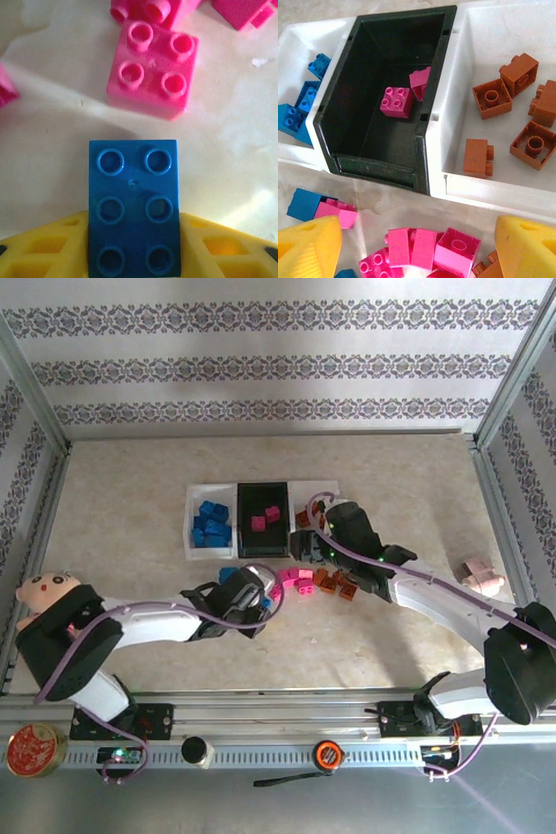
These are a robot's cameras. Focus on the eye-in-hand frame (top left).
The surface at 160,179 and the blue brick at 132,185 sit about 0.010 m from each other.
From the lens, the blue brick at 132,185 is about 0.080 m away.
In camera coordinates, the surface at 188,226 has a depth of 0.077 m.
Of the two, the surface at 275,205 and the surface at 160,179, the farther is the surface at 275,205.
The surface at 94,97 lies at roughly 0.104 m from the camera.
